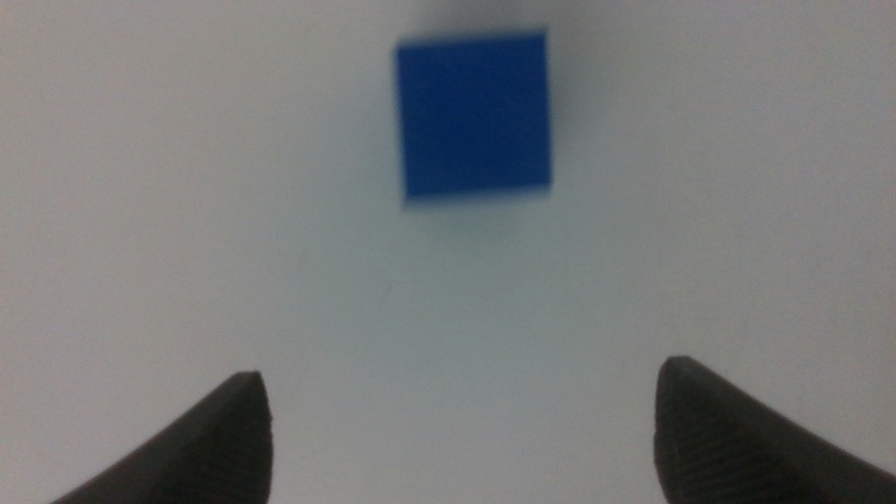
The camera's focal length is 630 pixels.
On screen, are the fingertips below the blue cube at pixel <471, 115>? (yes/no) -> Yes.
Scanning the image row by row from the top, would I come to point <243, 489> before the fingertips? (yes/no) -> No.
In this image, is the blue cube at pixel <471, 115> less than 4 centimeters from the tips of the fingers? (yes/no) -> No.
